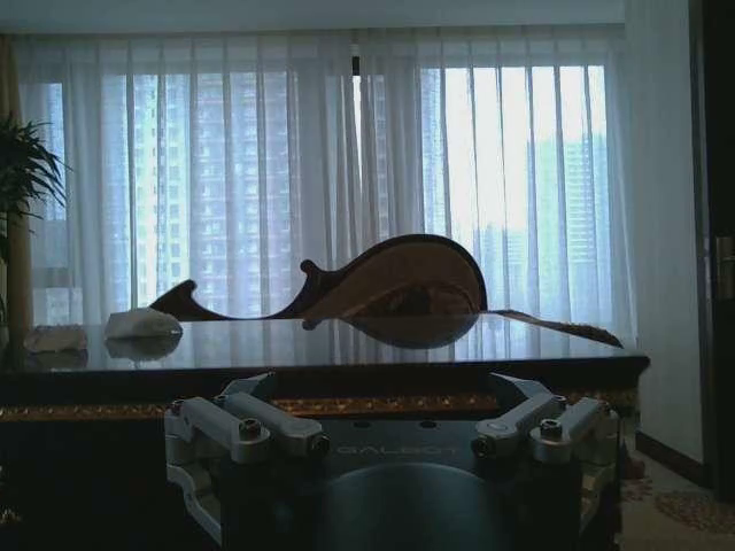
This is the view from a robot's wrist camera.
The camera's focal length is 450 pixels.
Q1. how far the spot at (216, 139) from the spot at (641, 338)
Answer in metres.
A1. about 2.50 m

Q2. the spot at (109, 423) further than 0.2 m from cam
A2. yes

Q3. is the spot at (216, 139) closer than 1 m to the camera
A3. no

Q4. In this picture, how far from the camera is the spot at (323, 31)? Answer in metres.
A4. about 2.63 m

